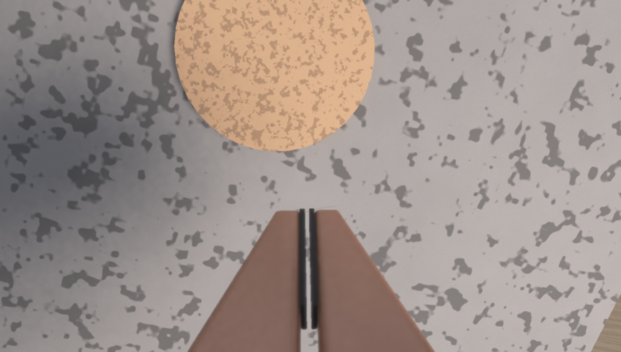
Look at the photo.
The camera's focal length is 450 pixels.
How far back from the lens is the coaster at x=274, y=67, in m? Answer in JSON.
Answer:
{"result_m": 0.196}
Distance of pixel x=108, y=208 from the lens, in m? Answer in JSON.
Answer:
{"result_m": 0.208}
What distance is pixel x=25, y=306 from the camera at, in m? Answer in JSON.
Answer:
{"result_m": 0.215}
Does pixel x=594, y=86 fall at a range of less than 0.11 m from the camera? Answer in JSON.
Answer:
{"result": false}
